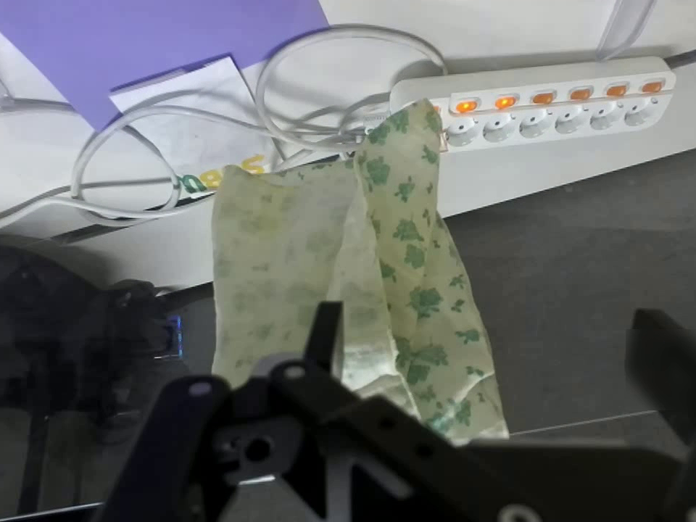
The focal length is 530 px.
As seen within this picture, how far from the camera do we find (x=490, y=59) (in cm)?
55.2

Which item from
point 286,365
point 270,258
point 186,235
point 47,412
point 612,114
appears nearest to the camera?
point 286,365

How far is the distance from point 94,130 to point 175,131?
8.1 centimetres

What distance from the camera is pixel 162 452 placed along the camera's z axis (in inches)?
3.63

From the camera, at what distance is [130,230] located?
0.703 m

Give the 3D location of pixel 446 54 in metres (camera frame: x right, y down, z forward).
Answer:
(0.101, -0.212, 0.540)

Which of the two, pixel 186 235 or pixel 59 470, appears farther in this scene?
pixel 59 470

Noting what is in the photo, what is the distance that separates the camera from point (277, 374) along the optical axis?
0.379 ft

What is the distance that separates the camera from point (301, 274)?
278 millimetres

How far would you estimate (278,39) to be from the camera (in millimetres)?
506

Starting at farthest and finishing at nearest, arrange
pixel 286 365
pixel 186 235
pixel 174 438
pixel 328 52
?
pixel 186 235
pixel 328 52
pixel 286 365
pixel 174 438

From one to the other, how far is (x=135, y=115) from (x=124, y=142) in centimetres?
5.5

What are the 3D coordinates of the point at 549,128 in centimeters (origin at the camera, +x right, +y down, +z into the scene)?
(22.6, -14.9, 58.2)

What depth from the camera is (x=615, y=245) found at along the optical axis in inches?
24.80

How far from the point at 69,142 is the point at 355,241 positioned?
44.5 centimetres

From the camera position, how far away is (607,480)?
85mm

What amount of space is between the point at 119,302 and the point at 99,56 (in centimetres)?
40.8

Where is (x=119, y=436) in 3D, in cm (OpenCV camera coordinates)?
(-37.5, 28.9, 90.9)

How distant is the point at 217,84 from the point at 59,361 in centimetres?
52.1

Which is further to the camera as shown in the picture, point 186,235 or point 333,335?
point 186,235

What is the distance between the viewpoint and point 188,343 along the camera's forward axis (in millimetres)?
848

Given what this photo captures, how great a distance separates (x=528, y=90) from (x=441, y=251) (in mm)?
329

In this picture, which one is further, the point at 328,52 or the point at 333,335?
the point at 328,52
